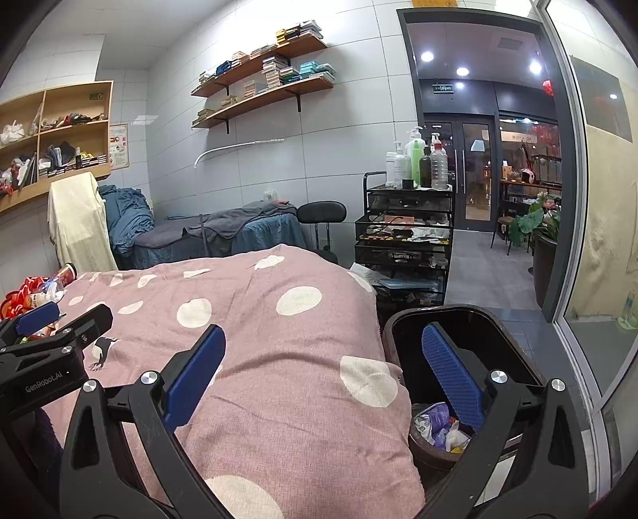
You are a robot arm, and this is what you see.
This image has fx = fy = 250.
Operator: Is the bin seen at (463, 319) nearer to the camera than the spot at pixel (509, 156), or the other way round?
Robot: The bin seen at (463, 319).
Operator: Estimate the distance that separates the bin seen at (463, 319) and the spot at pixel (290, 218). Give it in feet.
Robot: Approx. 3.7 ft.
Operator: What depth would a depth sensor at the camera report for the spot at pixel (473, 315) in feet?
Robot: Approx. 1.3 ft.
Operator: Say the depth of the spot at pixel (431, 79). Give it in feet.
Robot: Approx. 10.4 ft.
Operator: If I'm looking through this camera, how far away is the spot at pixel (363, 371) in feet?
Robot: Approx. 0.7 ft.
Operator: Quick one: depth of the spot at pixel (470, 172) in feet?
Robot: Approx. 11.7 ft.
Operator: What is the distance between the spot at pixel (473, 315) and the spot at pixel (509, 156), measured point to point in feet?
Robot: Approx. 14.4 ft.
